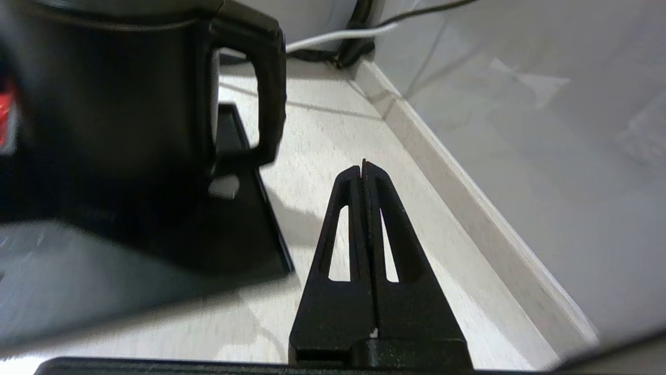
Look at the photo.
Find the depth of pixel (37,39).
Around 17.2cm.
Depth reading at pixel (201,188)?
Around 30.5cm.
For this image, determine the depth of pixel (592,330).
Around 33.6cm.
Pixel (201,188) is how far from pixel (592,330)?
Around 40.9cm.
